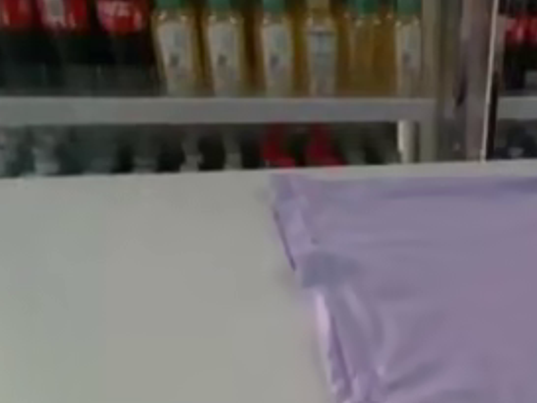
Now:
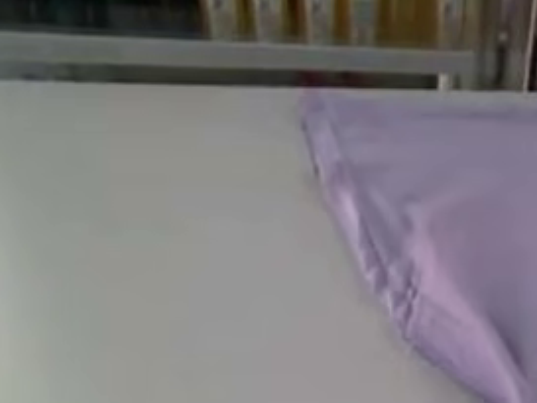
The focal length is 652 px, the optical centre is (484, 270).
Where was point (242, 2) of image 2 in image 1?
[200, 59]
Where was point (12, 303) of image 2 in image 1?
out of view
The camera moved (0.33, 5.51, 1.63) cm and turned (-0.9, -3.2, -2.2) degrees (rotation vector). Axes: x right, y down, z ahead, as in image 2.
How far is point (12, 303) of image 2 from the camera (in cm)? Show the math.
Same point in image 1: out of view, so can't triangulate
Depth by eye ~ 26.7 cm
